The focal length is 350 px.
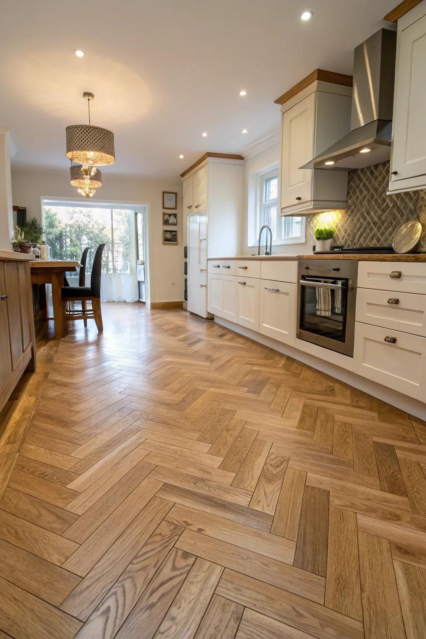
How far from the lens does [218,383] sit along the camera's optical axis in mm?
2381

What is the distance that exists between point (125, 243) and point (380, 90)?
6.12 metres

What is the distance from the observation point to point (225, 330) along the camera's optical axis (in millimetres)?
4383

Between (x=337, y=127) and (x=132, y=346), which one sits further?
(x=132, y=346)

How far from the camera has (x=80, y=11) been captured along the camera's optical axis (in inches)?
82.4

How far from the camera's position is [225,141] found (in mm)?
4371

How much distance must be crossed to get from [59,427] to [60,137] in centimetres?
387

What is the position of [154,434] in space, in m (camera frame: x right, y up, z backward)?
(-0.27, -0.54, -1.64)

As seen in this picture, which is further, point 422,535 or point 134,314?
point 134,314

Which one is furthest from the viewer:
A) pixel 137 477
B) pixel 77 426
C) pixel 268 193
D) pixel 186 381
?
pixel 268 193

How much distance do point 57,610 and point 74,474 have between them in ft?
1.83

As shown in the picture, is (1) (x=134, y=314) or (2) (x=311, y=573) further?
(1) (x=134, y=314)

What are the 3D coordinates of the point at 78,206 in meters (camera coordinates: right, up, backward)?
(-2.67, 2.25, -6.95)

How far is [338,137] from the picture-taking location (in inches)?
115

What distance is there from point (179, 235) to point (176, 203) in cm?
59

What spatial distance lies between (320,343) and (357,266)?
649 mm

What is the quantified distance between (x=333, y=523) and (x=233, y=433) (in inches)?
25.8

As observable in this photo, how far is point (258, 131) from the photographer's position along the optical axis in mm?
4047

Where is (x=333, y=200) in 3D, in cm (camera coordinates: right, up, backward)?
(102, 101, -297)

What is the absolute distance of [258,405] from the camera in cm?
203

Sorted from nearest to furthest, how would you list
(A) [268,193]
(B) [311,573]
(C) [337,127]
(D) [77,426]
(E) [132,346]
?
(B) [311,573] → (D) [77,426] → (C) [337,127] → (E) [132,346] → (A) [268,193]

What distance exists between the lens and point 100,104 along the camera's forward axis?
11.0ft

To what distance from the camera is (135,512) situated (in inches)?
44.5
